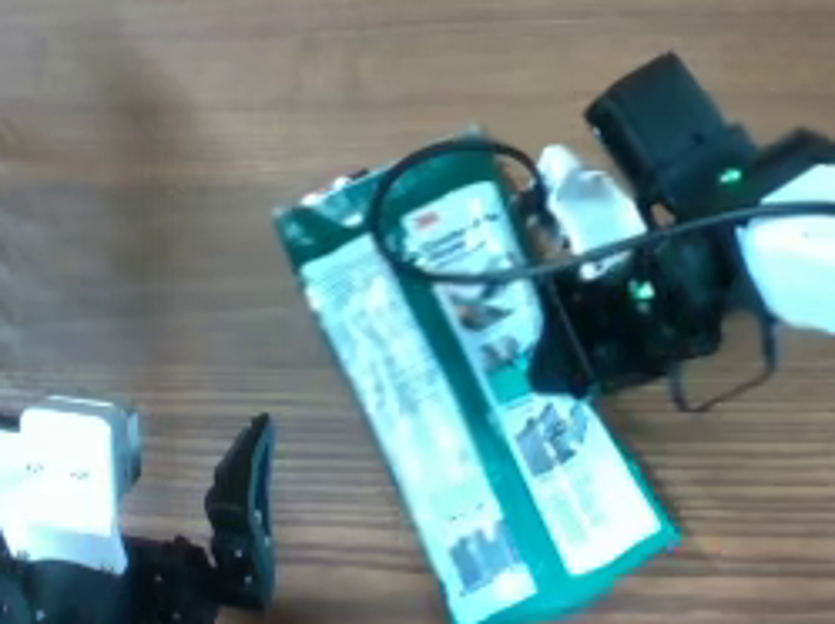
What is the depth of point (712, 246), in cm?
67.6
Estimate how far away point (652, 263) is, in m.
0.786
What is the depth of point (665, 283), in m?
0.772
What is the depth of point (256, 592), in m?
0.699
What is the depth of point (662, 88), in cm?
73.8
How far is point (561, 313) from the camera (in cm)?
79.9
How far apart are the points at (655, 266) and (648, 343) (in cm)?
4.3
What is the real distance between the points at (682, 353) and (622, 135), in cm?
14.0
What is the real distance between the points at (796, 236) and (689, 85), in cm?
14.4
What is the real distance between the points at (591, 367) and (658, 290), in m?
0.055
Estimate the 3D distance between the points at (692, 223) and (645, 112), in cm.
7.5
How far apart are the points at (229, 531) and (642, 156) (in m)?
0.267
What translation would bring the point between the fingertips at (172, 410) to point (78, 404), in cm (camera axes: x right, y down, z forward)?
-4.8, -0.3, 0.6
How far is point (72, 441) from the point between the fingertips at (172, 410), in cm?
5.3
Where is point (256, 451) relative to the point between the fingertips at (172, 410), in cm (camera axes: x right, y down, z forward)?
4.7, 1.5, -3.8
